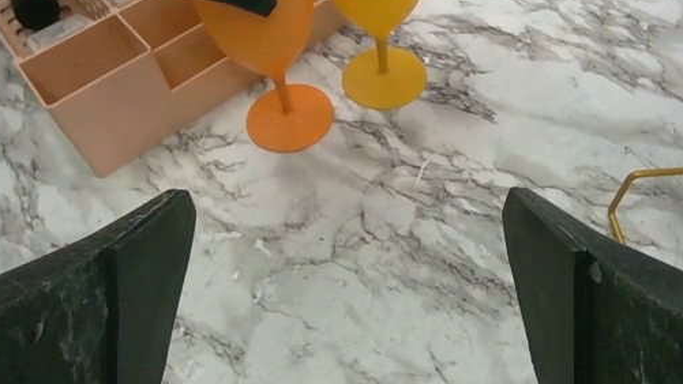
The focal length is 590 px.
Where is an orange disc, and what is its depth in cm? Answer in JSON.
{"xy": [285, 132], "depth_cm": 49.3}
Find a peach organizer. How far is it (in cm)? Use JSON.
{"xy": [132, 75], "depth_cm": 43.9}
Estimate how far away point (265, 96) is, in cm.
51.9
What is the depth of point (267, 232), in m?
0.436
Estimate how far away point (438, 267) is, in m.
0.409
